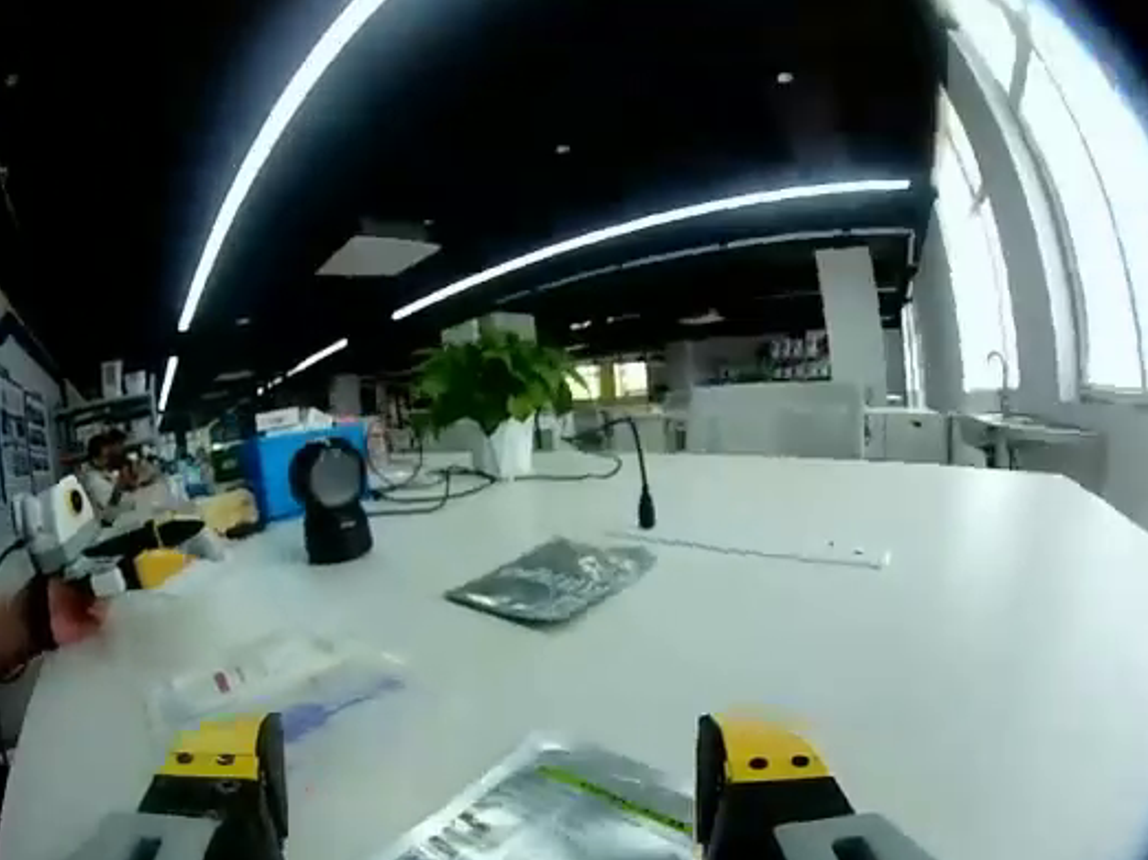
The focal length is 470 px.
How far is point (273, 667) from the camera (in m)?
0.268
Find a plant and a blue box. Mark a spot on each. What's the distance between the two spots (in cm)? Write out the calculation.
Plant: at (504, 375), depth ≈ 89.7 cm
Blue box: at (265, 456), depth ≈ 72.9 cm
Difference in the image plane ≈ 44.8 cm
Depth difference = 89.7 − 72.9 = 16.8 cm
Straight-line distance = √(difference in the image plane² + depth difference²) = √(44.8² + 16.8²) = 47.8 cm
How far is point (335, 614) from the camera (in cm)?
35.7
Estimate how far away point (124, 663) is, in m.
0.268
